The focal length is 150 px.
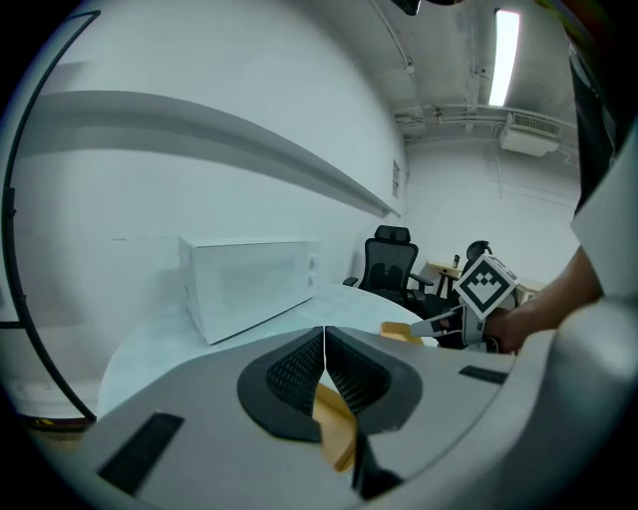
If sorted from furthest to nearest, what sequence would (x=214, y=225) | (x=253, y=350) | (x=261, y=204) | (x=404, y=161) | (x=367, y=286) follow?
(x=404, y=161), (x=367, y=286), (x=261, y=204), (x=214, y=225), (x=253, y=350)

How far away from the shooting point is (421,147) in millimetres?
2320

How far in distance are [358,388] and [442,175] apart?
11.093 ft

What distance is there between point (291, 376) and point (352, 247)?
1.58 metres

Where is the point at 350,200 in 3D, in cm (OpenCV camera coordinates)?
(29.1, -52.1, 143.1)

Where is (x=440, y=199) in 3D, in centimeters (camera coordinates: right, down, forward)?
(214.1, -96.4, 221.0)

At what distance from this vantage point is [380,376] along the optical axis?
5.6 cm

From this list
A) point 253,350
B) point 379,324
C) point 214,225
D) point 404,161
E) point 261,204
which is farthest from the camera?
point 404,161

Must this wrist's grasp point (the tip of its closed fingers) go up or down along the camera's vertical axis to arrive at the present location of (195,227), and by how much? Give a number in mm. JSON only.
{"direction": "up", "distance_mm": 163}

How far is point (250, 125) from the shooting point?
489mm

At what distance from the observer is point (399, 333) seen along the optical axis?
0.41 meters

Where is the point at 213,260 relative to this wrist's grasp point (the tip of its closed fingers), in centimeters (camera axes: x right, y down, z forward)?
(-23.6, -3.8, 17.0)

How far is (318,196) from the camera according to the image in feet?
3.54

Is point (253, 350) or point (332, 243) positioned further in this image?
point (332, 243)

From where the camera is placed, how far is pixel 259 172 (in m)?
0.71

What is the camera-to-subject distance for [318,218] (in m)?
1.12

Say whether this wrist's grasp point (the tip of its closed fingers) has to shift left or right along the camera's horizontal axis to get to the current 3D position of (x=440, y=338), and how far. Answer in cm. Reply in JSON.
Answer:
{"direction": "right", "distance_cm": 19.3}

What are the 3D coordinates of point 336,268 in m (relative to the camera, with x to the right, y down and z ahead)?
(0.147, 0.147, 1.425)

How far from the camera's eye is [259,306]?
15.79 inches

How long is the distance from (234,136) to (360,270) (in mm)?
1774

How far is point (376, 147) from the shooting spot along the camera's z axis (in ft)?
4.58

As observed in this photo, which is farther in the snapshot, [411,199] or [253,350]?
[411,199]

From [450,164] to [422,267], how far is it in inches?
79.10

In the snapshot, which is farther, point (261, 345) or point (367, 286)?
point (367, 286)

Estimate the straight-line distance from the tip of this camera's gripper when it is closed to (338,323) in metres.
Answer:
0.41

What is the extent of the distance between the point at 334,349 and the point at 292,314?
0.46 metres

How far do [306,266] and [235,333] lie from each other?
0.32 metres
